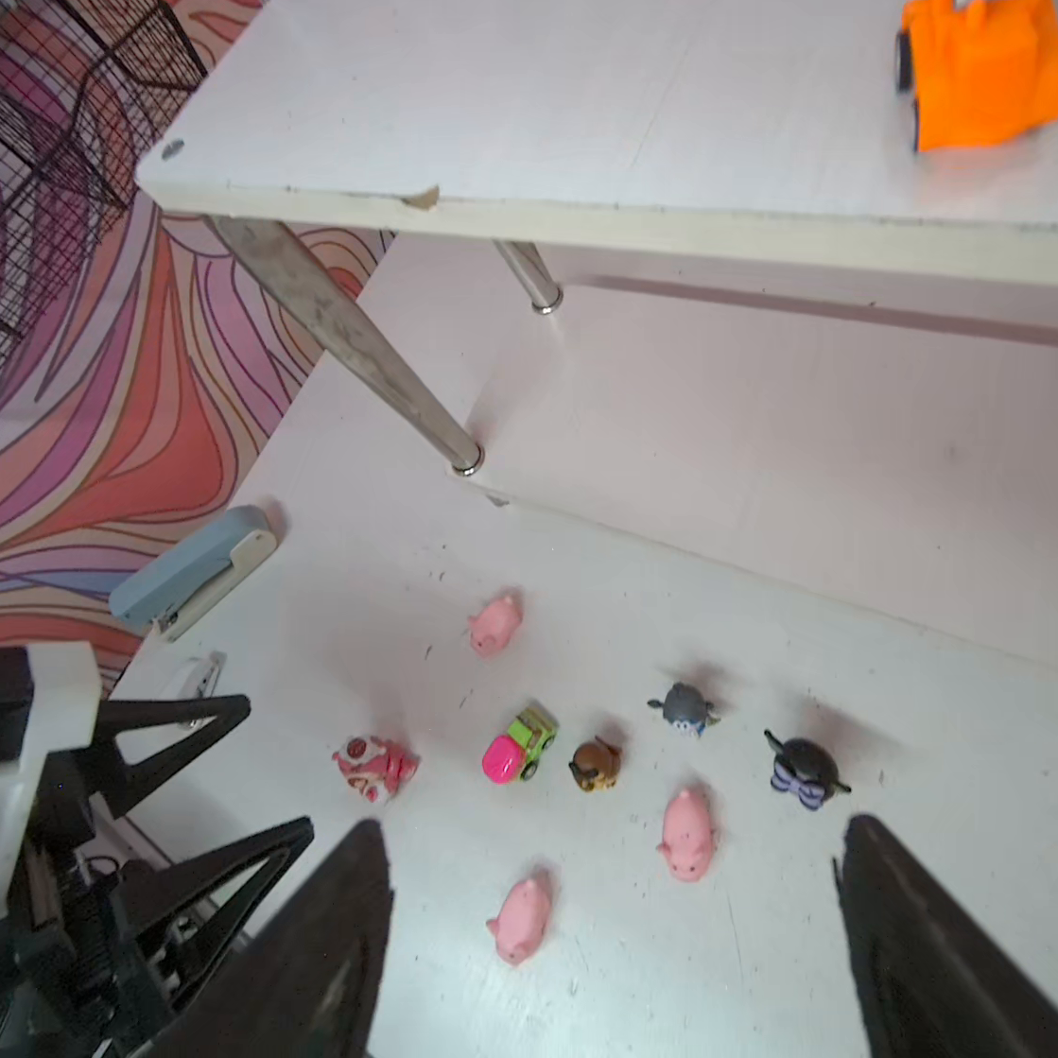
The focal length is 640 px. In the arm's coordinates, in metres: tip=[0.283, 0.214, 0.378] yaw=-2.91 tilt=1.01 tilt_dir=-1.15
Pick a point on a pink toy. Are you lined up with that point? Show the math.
Pink toy: pixel (687, 841)
Where the gripper would land if lowered straight down: (778, 873)
Gap right in the picture ~ -0.054 m
Gap up in the picture ~ 0.017 m
Picture right, in the arm's axes = (cos(yaw), sin(yaw)) = (cos(-2.91), sin(-2.91)) = (-0.973, -0.230)
Picture up, in the arm's axes = (-sin(yaw), cos(yaw)) = (0.230, -0.973)
Move = gap right * picture right + gap up * picture up = -0.054 * (-0.973, -0.230) + 0.017 * (0.230, -0.973) = (0.056, -0.004) m
New position = tip + move = (0.283, 0.214) + (0.056, -0.004) = (0.339, 0.210) m
Distance to move = sqrt(0.056**2 + (-0.004)**2) = 0.056 m
Lined up (within 0.02 m)? 0.056 >= 0.02, so no
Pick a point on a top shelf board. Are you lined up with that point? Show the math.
Top shelf board: pixel (568, 84)
Where the gripper would land if lowered straight down: (778, 873)
Gap right in the picture ~ -0.023 m
Gap up in the picture ~ 0.225 m
Picture right, in the arm's axes = (cos(yaw), sin(yaw)) = (cos(-2.91), sin(-2.91)) = (-0.973, -0.230)
Picture up, in the arm's axes = (-sin(yaw), cos(yaw)) = (0.230, -0.973)
Move = gap right * picture right + gap up * picture up = -0.023 * (-0.973, -0.230) + 0.225 * (0.230, -0.973) = (0.074, -0.214) m
New position = tip + move = (0.283, 0.214) + (0.074, -0.214) = (0.357, 0.000) m
Distance to move = sqrt(0.074**2 + (-0.214)**2) = 0.226 m
Lined up (within 0.02 m)? 0.226 >= 0.02, so no
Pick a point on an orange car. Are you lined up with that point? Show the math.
Orange car: pixel (984, 60)
Where the gripper would land if lowered straight down: (778, 873)
Gap right in the picture ~ 0.084 m
Gap up in the picture ~ 0.138 m
Picture right, in the arm's axes = (cos(yaw), sin(yaw)) = (cos(-2.91), sin(-2.91)) = (-0.973, -0.230)
Picture up, in the arm's axes = (-sin(yaw), cos(yaw)) = (0.230, -0.973)
Move = gap right * picture right + gap up * picture up = 0.084 * (-0.973, -0.230) + 0.138 * (0.230, -0.973) = (-0.050, -0.154) m
New position = tip + move = (0.283, 0.214) + (-0.050, -0.154) = (0.233, 0.060) m
Distance to move = sqrt((-0.050)**2 + (-0.154)**2) = 0.162 m
Lined up (within 0.02 m)? 0.162 >= 0.02, so no
